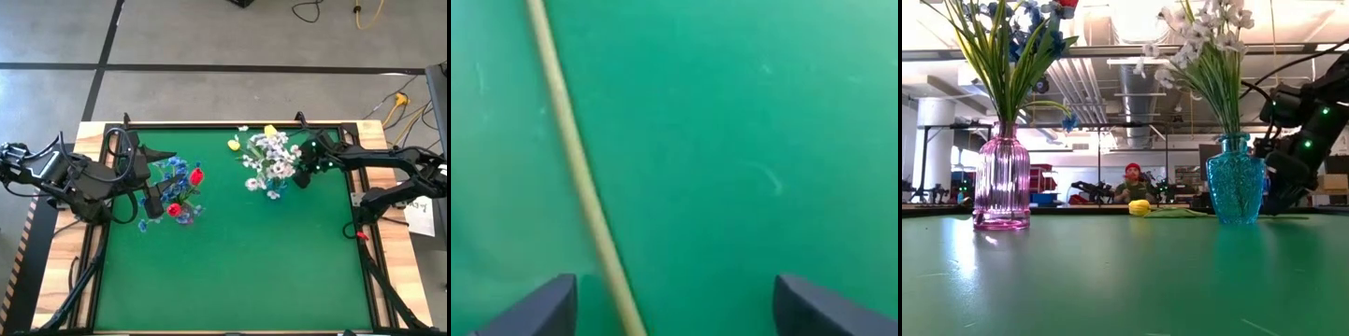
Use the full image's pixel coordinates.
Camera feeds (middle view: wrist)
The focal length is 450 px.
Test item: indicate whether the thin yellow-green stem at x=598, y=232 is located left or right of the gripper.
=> Left
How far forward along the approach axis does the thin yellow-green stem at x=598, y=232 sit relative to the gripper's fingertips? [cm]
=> Roughly 1.8 cm
